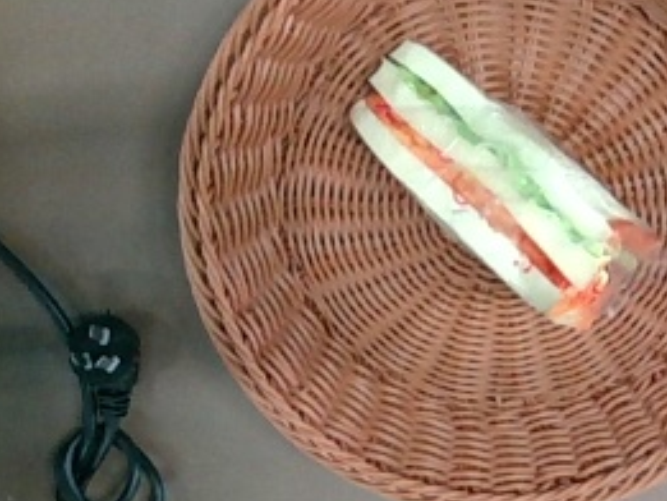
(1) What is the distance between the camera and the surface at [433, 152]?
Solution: 16.5in
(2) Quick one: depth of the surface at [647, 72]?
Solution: 17.5in
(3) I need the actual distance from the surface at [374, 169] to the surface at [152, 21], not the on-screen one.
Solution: 5.0in
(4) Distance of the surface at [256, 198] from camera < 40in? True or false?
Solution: true
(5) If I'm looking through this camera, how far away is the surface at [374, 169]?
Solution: 18.8in
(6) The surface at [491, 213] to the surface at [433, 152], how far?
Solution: 1.7in
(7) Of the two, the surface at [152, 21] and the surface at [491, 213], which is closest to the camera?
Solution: the surface at [491, 213]
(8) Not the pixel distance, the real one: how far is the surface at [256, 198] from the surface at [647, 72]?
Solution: 7.5in
